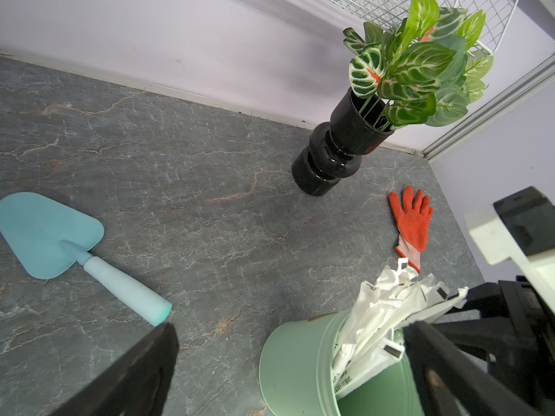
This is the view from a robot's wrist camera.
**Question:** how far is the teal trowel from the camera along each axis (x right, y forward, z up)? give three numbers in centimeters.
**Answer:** (-26.1, 26.1, -3.4)

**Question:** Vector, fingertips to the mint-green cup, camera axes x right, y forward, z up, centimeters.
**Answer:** (1.0, 13.9, -9.3)

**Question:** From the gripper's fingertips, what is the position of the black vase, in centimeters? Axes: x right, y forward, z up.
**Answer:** (8.5, 26.0, 13.8)

